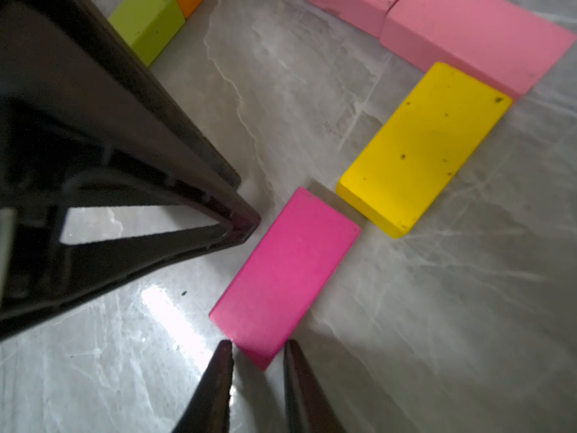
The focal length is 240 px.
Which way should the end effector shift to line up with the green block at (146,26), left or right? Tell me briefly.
Easy: left.
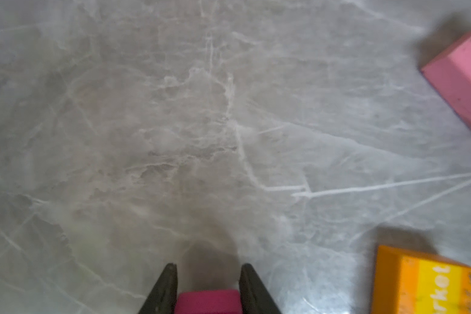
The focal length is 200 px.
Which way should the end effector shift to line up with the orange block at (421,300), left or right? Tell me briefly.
Easy: right.
